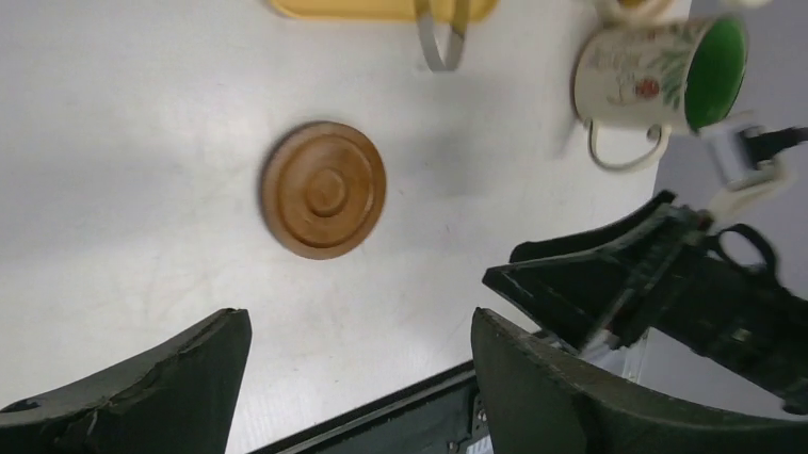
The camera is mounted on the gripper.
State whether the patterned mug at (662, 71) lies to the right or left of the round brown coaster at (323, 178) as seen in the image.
right
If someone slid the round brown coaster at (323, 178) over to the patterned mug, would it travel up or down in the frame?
up
